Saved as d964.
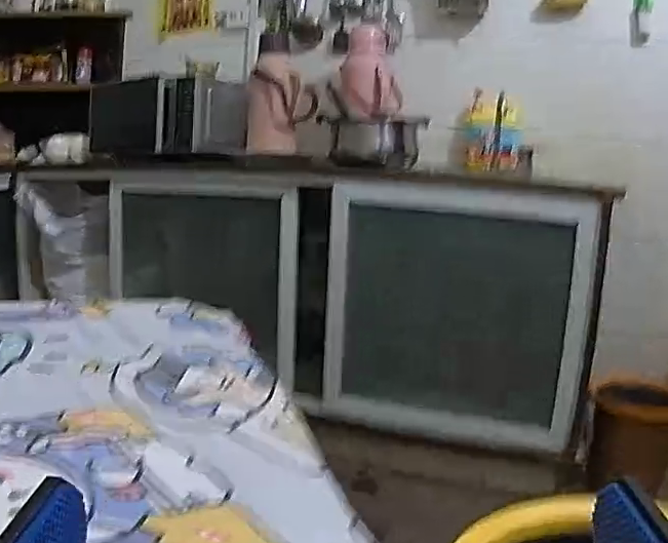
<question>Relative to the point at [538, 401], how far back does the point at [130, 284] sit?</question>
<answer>1.4ft</answer>
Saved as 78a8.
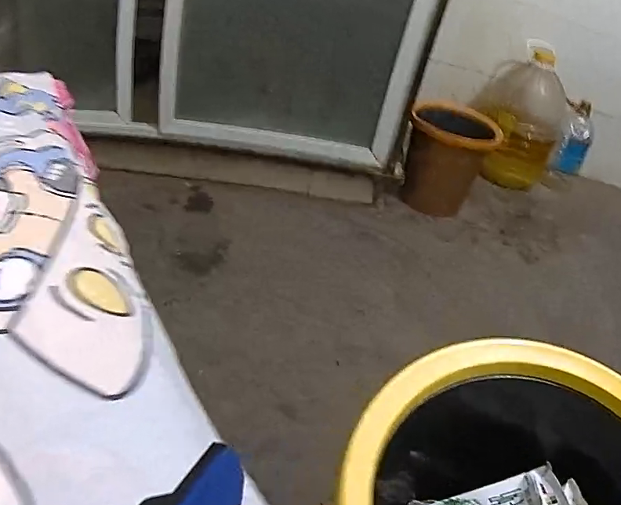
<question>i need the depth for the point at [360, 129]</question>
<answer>3.9ft</answer>
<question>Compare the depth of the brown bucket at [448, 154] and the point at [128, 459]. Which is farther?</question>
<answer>The brown bucket at [448, 154]</answer>
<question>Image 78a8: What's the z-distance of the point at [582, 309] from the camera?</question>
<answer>3.7ft</answer>
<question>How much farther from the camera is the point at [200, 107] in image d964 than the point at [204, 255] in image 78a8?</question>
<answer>2.6ft</answer>
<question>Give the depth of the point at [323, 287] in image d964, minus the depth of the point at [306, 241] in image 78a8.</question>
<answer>1.3ft</answer>
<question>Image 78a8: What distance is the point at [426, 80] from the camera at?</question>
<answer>5.4ft</answer>
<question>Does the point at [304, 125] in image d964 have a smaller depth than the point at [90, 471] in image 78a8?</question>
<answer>Nope</answer>
